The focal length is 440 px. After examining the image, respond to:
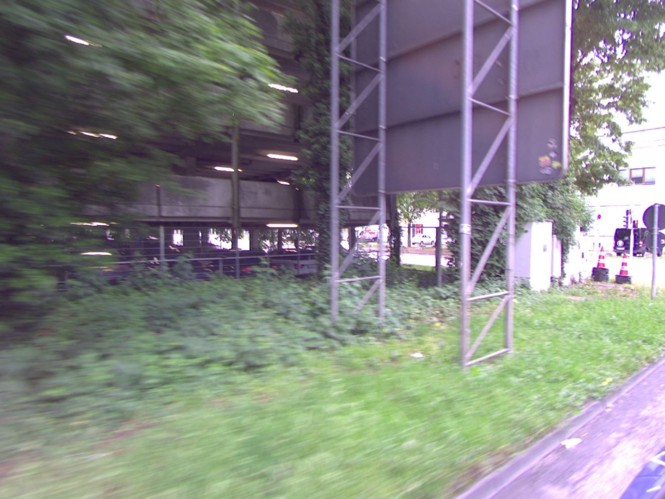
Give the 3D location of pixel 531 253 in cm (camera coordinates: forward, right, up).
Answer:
(1140, 503, -9)

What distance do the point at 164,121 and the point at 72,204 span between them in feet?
5.07

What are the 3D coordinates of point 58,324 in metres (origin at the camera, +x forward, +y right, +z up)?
(7.46, -4.77, -1.25)

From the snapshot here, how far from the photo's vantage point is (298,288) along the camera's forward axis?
10083mm

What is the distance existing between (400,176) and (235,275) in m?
9.22

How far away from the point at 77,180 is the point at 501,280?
9.83m

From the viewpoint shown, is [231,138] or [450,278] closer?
[231,138]

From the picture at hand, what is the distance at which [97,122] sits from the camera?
156 inches

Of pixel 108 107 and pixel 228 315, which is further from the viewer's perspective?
pixel 228 315

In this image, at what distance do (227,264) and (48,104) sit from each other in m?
10.9

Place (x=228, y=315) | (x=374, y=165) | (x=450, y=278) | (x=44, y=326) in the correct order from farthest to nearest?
(x=450, y=278)
(x=228, y=315)
(x=44, y=326)
(x=374, y=165)

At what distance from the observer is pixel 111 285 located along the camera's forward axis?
12.3m

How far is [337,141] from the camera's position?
597 centimetres

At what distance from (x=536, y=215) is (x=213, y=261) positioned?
9341 millimetres

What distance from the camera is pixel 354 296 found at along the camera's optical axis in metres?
8.97

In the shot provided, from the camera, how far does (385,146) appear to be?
6672 millimetres

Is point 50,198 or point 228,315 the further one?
point 228,315

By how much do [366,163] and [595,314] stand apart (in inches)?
174

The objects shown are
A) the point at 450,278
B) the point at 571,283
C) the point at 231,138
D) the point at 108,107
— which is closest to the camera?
the point at 108,107

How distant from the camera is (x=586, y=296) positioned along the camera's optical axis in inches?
387

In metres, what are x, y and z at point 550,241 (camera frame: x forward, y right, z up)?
(11.40, 5.50, 0.19)

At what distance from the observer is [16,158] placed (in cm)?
370

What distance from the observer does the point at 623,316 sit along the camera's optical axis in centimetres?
725
